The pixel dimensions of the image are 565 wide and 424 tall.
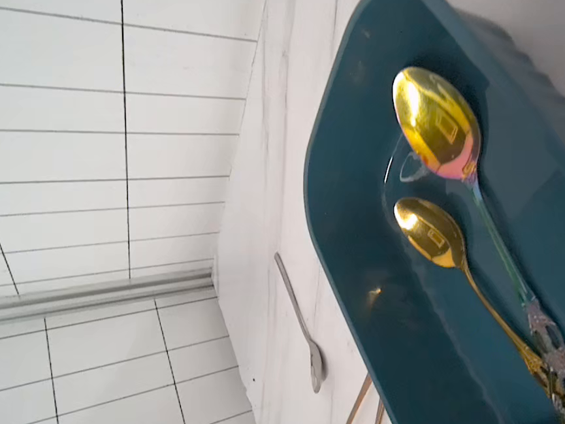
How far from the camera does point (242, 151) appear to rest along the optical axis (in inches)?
24.68

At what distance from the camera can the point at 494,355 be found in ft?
0.758

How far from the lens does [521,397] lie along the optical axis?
214mm

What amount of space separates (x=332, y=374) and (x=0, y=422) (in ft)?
1.758

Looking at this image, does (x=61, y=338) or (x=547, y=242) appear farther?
(x=61, y=338)

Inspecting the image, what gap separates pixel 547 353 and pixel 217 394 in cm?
66.7

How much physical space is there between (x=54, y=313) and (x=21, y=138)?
0.341 metres

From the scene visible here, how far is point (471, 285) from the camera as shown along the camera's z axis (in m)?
0.238

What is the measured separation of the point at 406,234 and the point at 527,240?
7.9 cm

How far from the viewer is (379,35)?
0.243 metres

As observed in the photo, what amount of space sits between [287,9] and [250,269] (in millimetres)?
327

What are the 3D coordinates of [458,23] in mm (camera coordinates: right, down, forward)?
(69, -68, 170)

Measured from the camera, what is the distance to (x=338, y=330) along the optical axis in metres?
0.422

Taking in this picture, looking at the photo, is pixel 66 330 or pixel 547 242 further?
pixel 66 330

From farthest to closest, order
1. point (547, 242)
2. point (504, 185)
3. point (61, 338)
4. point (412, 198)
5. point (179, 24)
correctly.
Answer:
point (61, 338)
point (179, 24)
point (412, 198)
point (504, 185)
point (547, 242)

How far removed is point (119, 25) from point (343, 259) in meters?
0.365

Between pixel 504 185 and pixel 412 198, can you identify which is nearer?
pixel 504 185

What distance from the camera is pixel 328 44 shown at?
393mm

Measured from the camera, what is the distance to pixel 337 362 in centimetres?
42.7

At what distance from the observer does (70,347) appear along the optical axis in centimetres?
78.4

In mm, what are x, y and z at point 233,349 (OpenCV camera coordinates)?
(-86, 240, 825)

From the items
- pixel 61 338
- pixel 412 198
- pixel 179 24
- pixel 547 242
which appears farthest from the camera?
pixel 61 338

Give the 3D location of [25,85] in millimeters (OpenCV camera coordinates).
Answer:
(-258, -117, 539)
